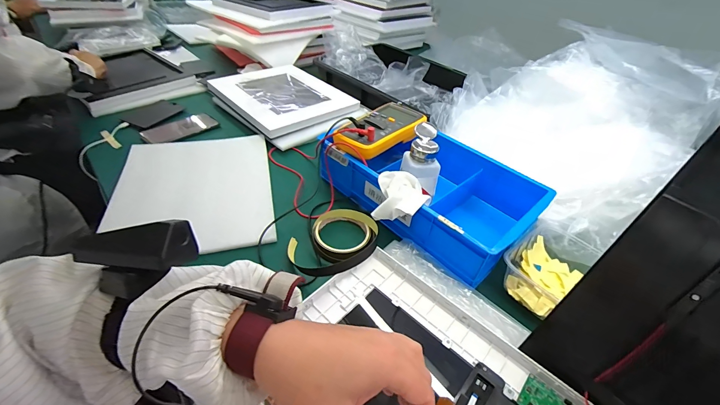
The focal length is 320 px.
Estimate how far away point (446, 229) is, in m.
0.502
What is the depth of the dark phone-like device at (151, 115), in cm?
73.1
